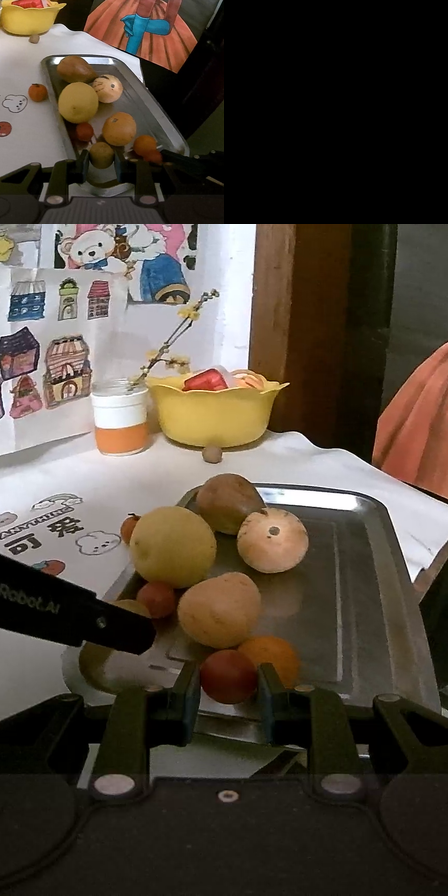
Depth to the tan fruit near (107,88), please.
252 mm
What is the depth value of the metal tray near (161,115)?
291 mm
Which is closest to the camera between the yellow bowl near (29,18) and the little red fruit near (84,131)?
the little red fruit
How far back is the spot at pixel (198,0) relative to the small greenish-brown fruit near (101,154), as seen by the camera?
430 mm
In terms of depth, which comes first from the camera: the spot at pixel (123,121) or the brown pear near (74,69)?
the spot at pixel (123,121)
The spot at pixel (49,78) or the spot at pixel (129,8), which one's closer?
the spot at pixel (49,78)
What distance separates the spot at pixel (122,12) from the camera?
657 mm
